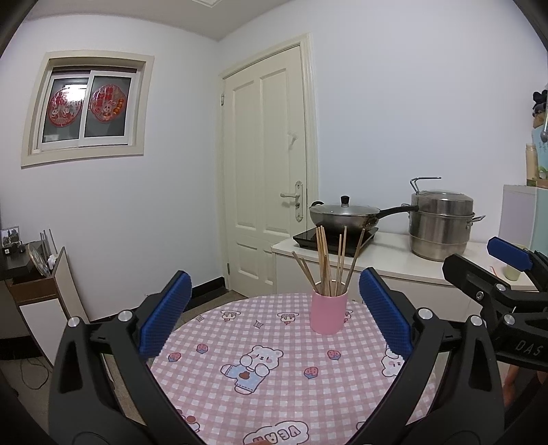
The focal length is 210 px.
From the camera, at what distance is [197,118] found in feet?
5.356

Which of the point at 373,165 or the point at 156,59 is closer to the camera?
the point at 373,165

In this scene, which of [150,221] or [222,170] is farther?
[222,170]

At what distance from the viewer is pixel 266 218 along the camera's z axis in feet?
5.027

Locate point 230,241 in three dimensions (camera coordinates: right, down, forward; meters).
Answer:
(-0.401, 0.270, 1.841)

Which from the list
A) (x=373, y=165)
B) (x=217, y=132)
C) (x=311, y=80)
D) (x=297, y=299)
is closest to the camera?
(x=297, y=299)

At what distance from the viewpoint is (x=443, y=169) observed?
2.545 feet

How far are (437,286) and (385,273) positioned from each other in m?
0.183

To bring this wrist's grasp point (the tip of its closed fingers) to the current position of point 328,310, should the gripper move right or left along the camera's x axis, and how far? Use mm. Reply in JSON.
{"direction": "right", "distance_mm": 112}

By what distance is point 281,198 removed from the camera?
1425 mm

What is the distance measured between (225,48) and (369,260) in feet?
7.089

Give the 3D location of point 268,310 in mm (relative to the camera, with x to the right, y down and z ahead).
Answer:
(-20, 267, 527)

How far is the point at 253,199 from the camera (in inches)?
62.46

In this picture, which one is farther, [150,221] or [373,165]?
[150,221]

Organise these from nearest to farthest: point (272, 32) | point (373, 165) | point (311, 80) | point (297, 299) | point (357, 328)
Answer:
point (357, 328)
point (297, 299)
point (373, 165)
point (311, 80)
point (272, 32)

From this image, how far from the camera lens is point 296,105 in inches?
48.89

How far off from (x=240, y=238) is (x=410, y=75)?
5.513 ft

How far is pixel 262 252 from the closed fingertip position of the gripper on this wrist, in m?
1.509

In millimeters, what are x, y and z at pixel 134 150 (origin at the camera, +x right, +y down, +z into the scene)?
(-1035, -448, 1263)

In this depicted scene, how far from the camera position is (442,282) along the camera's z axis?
1.491 ft

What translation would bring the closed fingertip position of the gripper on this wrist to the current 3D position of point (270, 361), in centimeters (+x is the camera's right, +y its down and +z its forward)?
(-1.0, 26.1, 20.8)

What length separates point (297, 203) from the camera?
134.0cm

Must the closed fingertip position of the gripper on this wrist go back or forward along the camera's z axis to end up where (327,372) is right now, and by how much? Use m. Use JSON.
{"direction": "forward", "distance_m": 0.168}

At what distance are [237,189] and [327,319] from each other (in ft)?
4.631

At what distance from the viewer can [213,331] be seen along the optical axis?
1.398 feet

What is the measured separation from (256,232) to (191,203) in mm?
606

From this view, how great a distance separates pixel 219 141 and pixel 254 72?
2.219 ft
